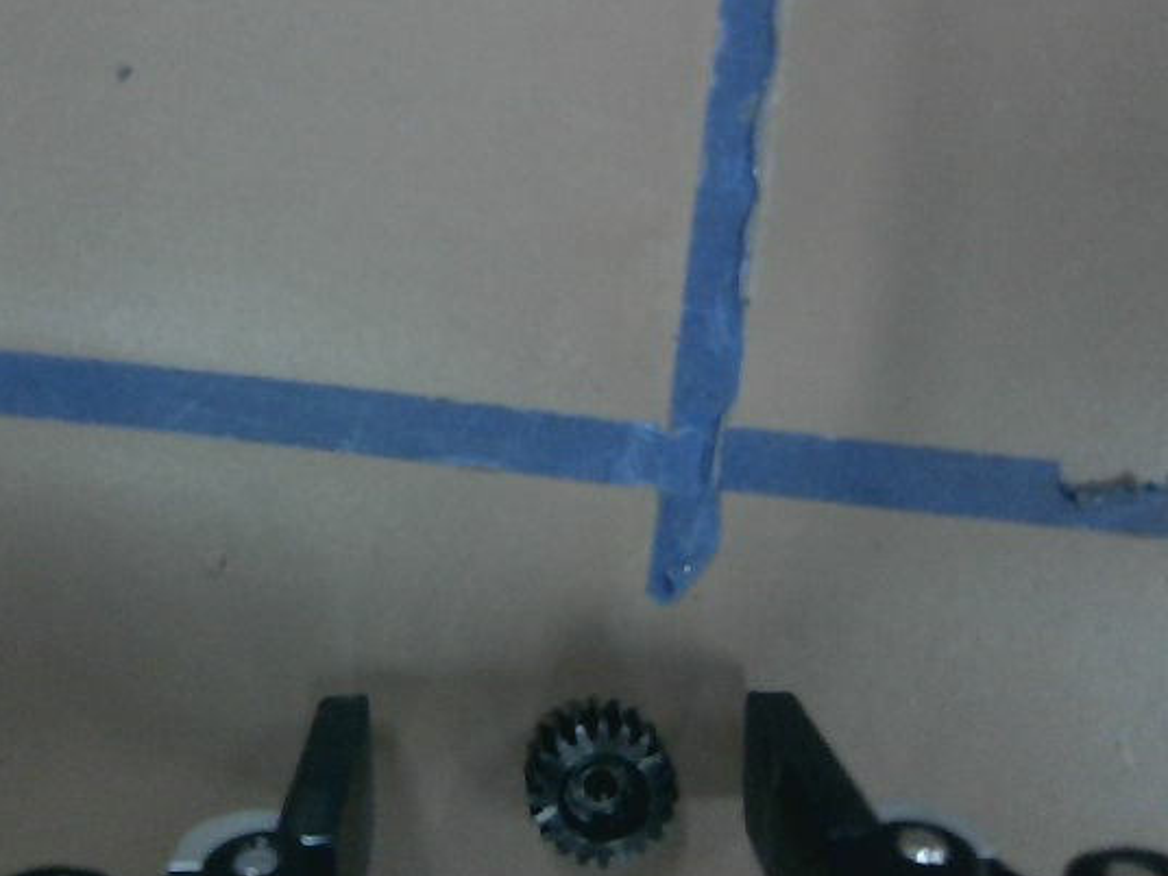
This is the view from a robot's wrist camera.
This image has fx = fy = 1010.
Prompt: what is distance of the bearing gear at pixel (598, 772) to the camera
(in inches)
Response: 6.0 in

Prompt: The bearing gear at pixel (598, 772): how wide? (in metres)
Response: 0.022 m

